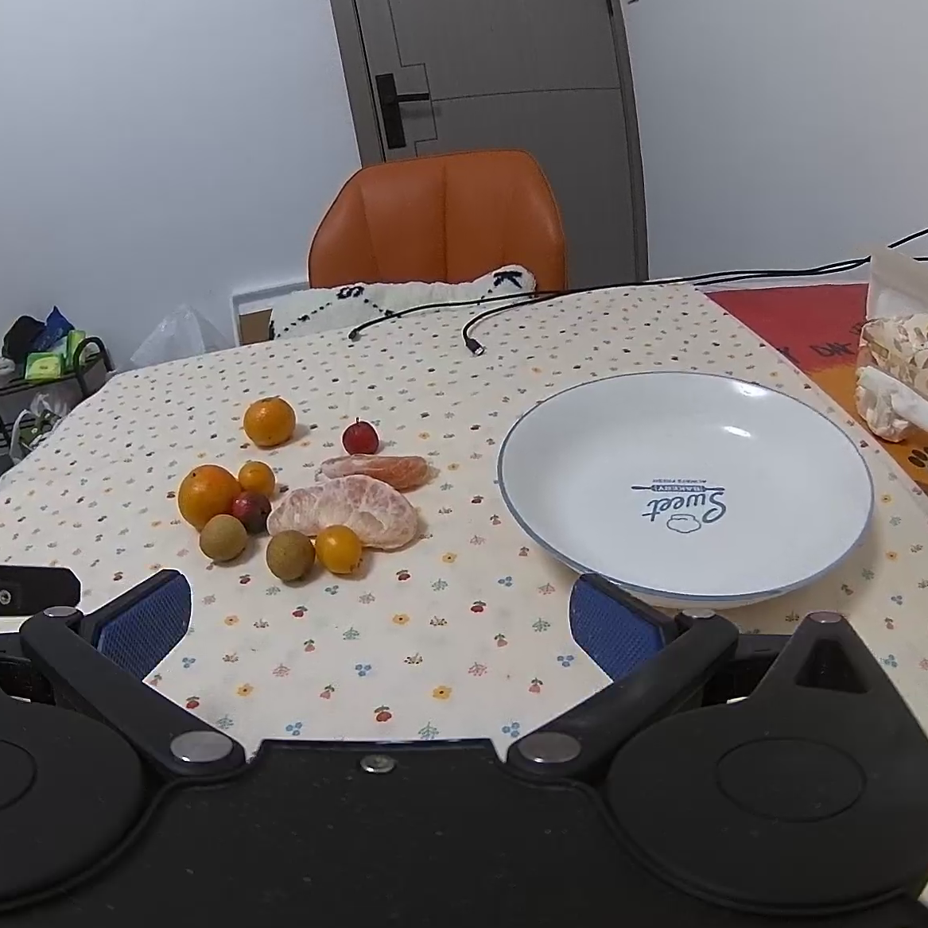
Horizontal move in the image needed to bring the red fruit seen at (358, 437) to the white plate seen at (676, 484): right.
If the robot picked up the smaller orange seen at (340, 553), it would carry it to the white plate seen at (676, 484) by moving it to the right in the frame.
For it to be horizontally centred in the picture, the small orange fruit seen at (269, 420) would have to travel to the right.
